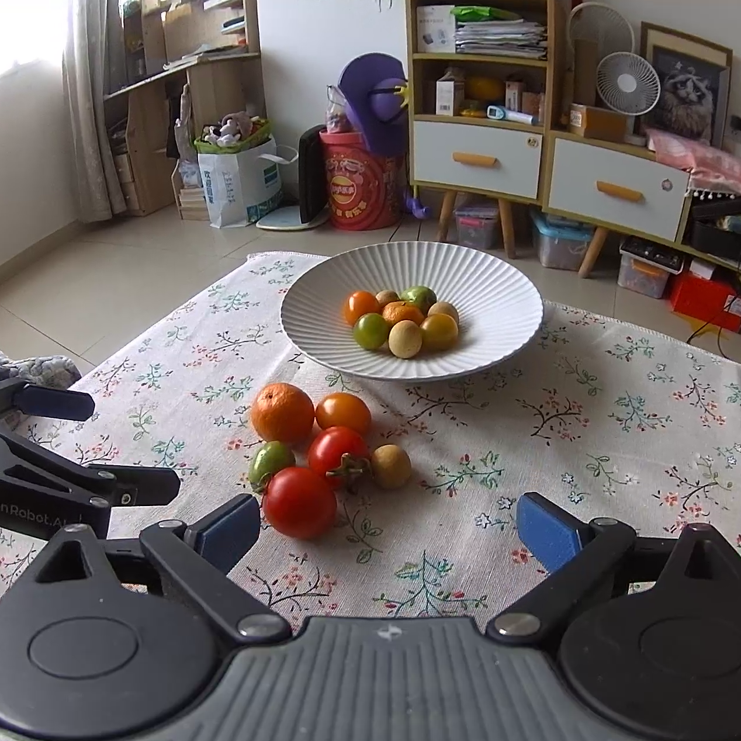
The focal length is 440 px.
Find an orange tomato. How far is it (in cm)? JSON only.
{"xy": [360, 301], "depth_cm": 34.0}
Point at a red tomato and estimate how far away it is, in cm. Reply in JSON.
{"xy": [298, 502], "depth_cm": 21.7}
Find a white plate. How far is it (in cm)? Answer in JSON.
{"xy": [500, 307], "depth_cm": 34.6}
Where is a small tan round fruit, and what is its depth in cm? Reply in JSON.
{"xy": [406, 333], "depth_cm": 30.9}
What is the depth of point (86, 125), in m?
1.377
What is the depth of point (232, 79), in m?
1.323
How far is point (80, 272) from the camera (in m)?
1.371
